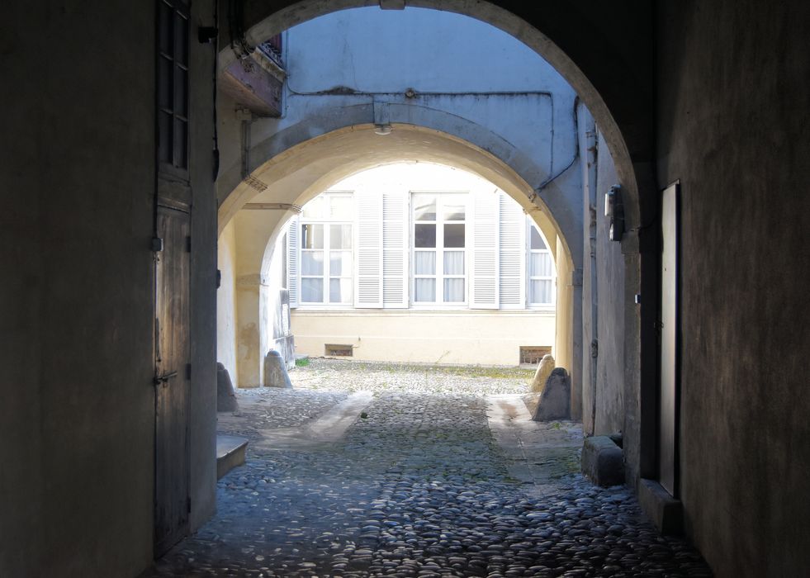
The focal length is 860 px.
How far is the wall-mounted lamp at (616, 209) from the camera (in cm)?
600.0
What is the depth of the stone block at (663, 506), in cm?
480.1
